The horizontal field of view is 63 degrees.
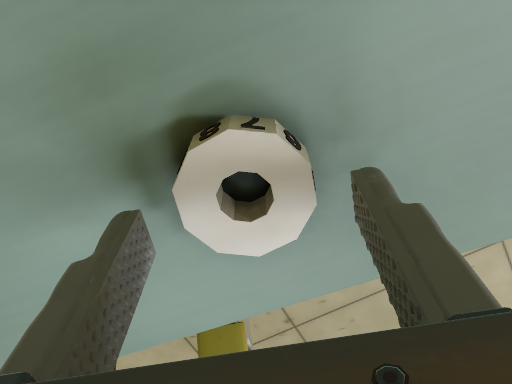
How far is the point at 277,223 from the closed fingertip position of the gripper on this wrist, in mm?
15

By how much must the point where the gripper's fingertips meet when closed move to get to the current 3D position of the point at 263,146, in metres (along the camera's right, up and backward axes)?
(0.005, 0.024, 0.004)

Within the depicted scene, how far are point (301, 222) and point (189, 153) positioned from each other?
0.05 meters

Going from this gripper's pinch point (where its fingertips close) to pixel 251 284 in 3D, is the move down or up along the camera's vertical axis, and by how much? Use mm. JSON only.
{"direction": "down", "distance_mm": 36}

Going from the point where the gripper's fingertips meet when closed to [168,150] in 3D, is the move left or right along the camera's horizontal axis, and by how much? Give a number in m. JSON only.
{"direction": "left", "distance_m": 0.032}

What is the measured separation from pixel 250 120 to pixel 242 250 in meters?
0.05

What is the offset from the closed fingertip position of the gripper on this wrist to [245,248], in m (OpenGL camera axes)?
(-0.001, -0.015, -0.015)

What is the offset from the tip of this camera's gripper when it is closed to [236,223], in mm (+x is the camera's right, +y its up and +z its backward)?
(-5, -4, -10)

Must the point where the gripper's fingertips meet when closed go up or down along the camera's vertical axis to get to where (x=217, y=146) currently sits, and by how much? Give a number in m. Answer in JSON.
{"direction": "up", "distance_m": 0.024}

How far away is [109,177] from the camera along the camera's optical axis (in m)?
0.17

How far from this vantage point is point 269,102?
15.9 cm

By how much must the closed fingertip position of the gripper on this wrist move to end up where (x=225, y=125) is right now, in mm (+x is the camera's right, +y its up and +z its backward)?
(-8, 32, 2)

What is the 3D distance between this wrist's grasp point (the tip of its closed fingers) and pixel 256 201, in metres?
0.02

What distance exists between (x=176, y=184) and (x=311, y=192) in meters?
0.05

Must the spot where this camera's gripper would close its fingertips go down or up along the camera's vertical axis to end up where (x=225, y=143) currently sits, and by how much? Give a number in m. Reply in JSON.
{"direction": "up", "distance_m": 0.025}

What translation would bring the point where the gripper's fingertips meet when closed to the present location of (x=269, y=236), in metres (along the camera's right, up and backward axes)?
(0.008, -0.010, -0.012)

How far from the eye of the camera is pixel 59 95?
15.8 centimetres

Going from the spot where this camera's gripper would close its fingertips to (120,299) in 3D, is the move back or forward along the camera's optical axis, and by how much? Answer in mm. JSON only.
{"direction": "back", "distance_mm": 31}

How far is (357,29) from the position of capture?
0.15 metres

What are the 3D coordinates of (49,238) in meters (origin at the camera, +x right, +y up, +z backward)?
(-0.091, -0.021, -0.186)
